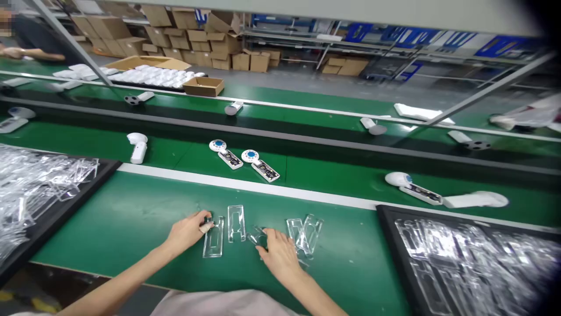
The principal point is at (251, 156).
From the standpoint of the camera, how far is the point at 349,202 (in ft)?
1.450

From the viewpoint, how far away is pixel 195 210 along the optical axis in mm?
404

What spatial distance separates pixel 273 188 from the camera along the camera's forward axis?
46.3 cm

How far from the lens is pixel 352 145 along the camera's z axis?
577mm

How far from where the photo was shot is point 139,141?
0.522 meters

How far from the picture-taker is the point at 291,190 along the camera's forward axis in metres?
0.463

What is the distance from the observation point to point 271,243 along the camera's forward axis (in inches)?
12.13

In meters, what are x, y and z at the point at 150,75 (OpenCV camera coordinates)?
(-0.697, -0.747, 0.949)

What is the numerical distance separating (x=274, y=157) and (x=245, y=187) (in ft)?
0.664

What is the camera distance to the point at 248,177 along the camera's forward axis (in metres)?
0.505

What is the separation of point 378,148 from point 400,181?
186 millimetres

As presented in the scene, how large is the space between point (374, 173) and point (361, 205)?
194mm

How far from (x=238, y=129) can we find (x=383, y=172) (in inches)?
24.67

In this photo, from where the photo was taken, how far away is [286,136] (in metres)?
0.599

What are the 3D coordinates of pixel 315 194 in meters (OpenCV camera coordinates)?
(0.216, 0.171, 0.455)

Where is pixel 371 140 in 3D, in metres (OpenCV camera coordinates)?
(0.727, -0.124, 0.817)

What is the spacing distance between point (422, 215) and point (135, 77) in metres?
1.671

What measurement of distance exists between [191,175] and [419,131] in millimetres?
1332
